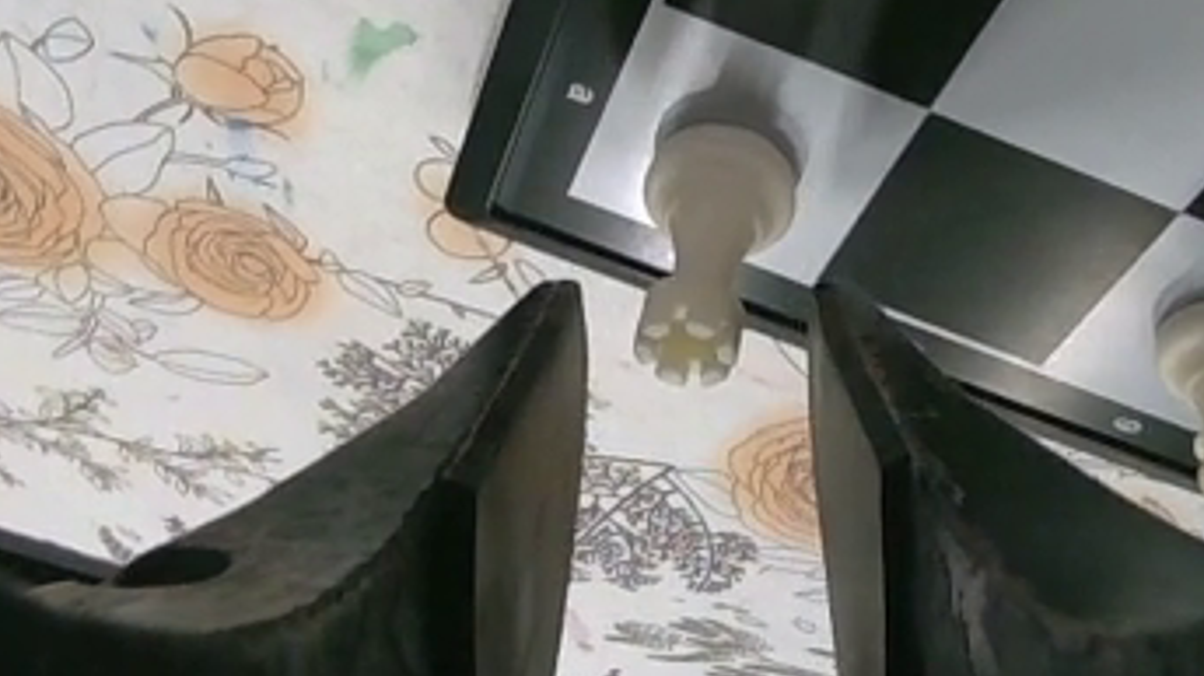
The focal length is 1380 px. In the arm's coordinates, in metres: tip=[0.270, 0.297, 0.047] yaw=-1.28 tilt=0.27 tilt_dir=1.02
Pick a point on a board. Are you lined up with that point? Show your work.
Board: at (1051, 138)
Spot straight below the gripper: (687, 322)
Offset right in the image ≈ 0.037 m
Offset up in the image ≈ 0.014 m
Image right, in the arm's axes = (cos(yaw), sin(yaw)) = (cos(-1.28), sin(-1.28)) = (0.287, -0.958)
Image up, in the arm's axes = (-sin(yaw), cos(yaw)) = (0.958, 0.287)
Move = offset right * image right + offset up * image up = 0.037 * (0.287, -0.958) + 0.014 * (0.958, 0.287) = (0.024, -0.031) m
Target = tip + move = (0.270, 0.297) + (0.024, -0.031) = (0.294, 0.266) m
Distance to move = sqrt(0.024^2 + (-0.031)^2) = 0.039 m
Lined up (within 0.02 m)? 0.039 >= 0.02, so no
